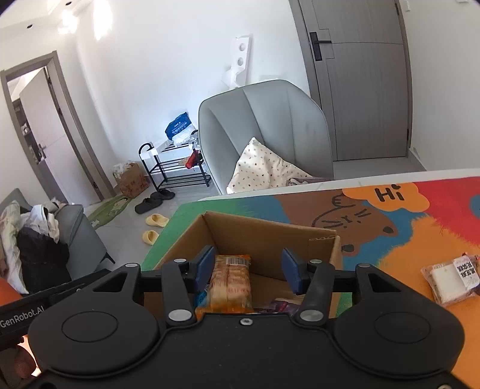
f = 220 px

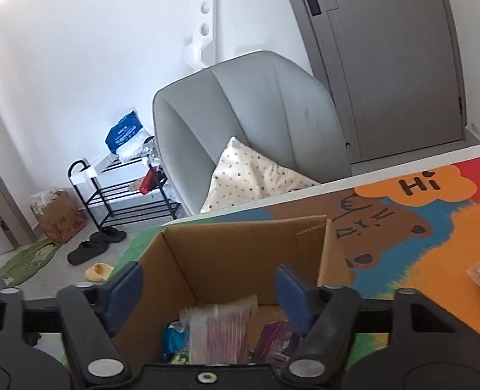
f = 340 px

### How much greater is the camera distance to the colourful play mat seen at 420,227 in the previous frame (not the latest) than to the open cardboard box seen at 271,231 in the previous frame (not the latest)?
4.6 cm

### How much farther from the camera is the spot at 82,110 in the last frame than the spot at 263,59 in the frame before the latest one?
55.7 cm

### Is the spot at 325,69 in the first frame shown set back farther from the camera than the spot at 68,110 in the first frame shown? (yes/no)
no

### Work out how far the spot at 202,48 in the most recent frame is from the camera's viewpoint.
160.8 cm

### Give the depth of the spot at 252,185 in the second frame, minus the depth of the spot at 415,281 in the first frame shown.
61.5 cm

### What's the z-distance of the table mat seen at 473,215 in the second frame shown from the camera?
31.8 cm

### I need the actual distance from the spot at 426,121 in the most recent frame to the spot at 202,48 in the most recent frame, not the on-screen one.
131.3 cm

